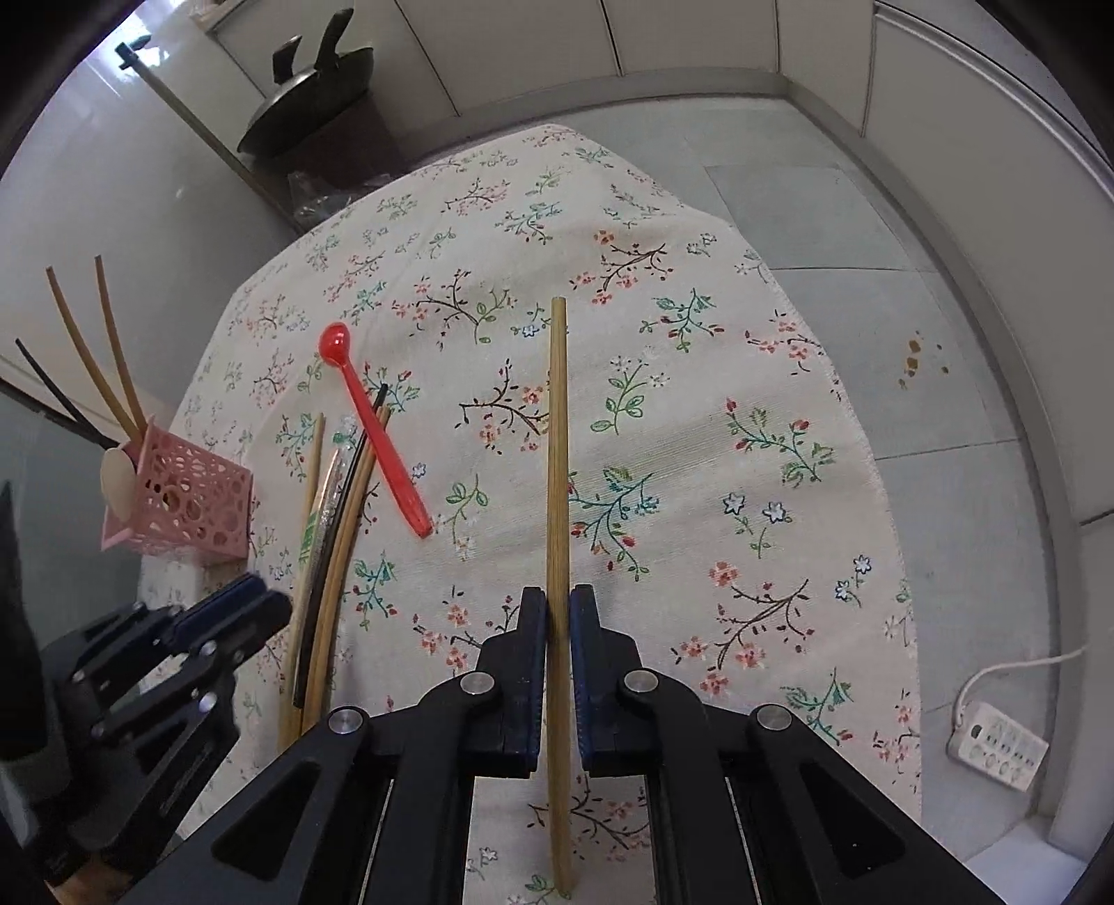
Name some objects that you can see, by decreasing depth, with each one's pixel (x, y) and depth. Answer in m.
1. red plastic spoon: [334, 342]; 0.253 m
2. floral tablecloth: [730, 517]; 0.169 m

